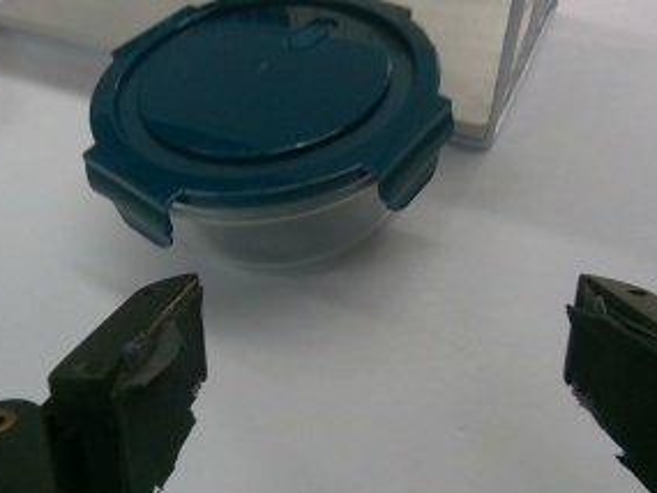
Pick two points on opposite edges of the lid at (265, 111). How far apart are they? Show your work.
True size ≈ 13.6 cm
Opposite edges: (96, 138), (437, 84)
Size in pixels = √((437 − 96)² + (138 − 84)²) = 345 px
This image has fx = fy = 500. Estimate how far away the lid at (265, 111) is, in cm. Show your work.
Depth = focal length × true size ÷ size in pixels = 500 × 13.6 ÷ 345 = 19.7 cm
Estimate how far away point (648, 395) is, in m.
0.075
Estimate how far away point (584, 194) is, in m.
0.249
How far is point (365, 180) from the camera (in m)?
0.179
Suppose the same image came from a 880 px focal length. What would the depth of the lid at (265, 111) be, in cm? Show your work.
Depth = focal length × true size ÷ size in pixels = 880 × 13.6 ÷ 345 = 34.7 cm
